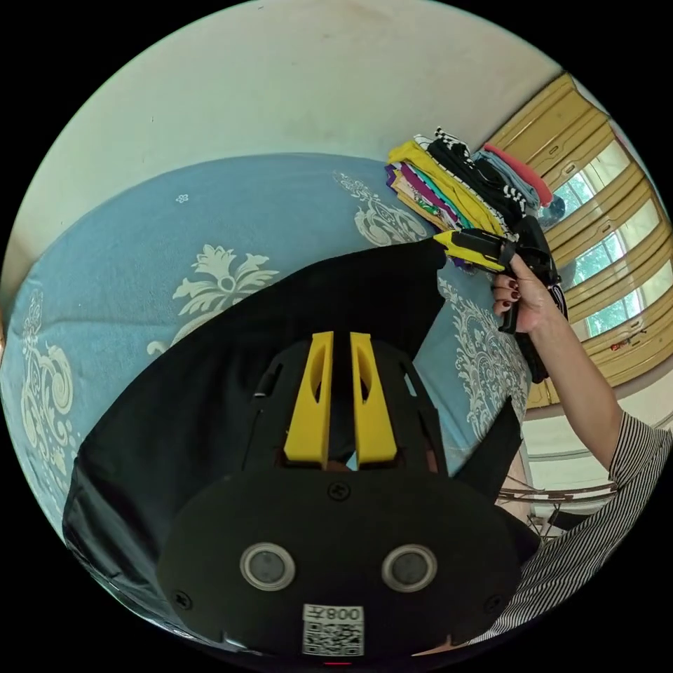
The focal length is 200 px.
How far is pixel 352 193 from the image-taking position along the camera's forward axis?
417mm

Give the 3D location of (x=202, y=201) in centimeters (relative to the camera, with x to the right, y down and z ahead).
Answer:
(-24.8, -25.9, 25.4)

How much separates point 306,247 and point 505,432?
61.3cm

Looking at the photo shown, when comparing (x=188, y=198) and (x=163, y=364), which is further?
(x=188, y=198)

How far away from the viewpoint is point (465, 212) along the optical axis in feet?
1.215

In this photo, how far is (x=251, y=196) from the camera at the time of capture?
0.297m

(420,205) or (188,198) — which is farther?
(420,205)

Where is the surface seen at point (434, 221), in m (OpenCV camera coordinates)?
(0.287, -0.358, 0.482)

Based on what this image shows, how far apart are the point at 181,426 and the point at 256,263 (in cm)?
23.5

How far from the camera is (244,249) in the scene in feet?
0.859

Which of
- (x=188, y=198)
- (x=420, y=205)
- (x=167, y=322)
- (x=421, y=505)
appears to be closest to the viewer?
(x=421, y=505)

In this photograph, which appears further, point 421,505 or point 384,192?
point 384,192

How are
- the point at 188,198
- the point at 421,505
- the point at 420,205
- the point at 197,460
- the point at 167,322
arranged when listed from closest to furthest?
the point at 421,505 < the point at 197,460 < the point at 167,322 < the point at 188,198 < the point at 420,205

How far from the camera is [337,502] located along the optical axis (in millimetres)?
44

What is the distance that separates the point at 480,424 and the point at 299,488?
0.453 m

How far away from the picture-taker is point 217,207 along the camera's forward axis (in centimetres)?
26.4

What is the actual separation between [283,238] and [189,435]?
31.0 centimetres

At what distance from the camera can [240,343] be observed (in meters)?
0.210

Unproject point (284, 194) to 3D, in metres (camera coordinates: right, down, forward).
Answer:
(-0.110, -0.303, 0.329)

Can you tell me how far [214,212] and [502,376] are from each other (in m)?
0.760

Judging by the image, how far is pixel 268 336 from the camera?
226 millimetres

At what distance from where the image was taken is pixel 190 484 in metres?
0.139

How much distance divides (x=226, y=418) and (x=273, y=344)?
3.89 inches
